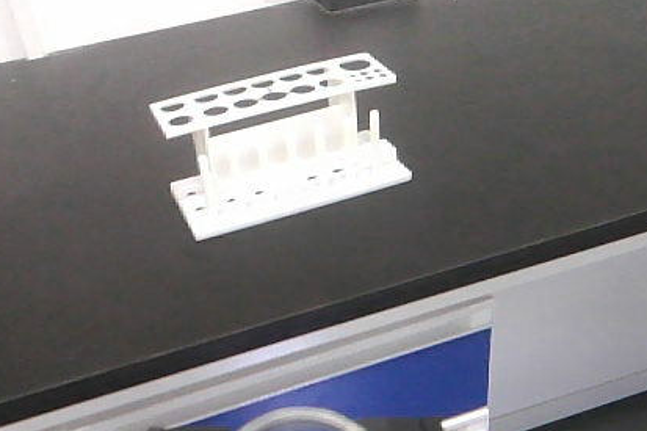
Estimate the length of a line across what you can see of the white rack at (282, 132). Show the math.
True span ≈ 13.2 cm
Endpoints: (267, 74), (303, 210)
Apparent span = sqrt((303 - 267)^2 + (210 - 74)^2) = 141 px
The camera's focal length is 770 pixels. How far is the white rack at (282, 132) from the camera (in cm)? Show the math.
Distance from the camera = focal length * true span / apparent span = 770 * 13.2 / 141 = 72.1 cm
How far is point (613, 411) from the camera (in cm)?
147.1
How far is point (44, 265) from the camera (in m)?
0.69
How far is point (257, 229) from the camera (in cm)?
69.6
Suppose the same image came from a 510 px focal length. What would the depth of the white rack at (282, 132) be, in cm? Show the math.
Distance from the camera = focal length * true span / apparent span = 510 * 13.2 / 141 = 47.7 cm
